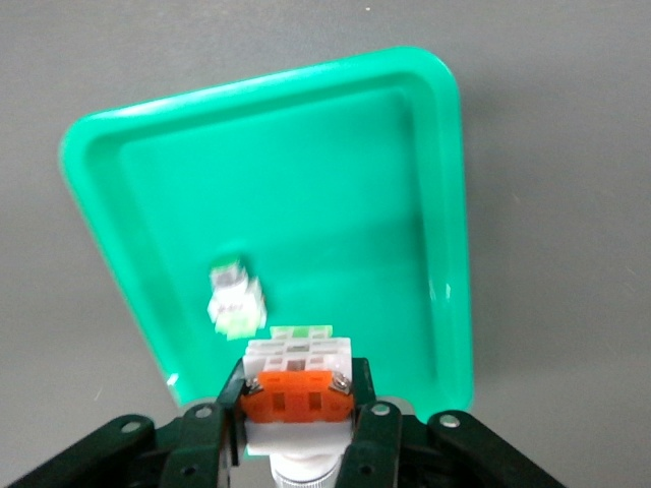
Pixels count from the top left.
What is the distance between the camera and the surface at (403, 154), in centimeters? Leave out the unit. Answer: 29.0
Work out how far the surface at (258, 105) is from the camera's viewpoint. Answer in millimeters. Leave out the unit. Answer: 262
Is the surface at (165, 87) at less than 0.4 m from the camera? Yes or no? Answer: yes
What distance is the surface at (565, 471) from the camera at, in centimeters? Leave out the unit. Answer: 45.8
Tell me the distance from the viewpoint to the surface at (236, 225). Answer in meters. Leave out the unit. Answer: 0.313
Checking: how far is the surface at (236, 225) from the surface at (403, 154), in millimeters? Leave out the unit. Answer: 140
